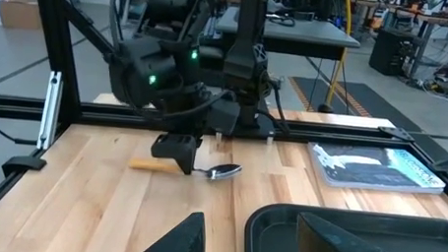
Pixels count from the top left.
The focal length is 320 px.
left or right from the gripper to the spoon at (207, 171) - Left
forward TCP travel left to the spoon at (207, 171) - 41 cm
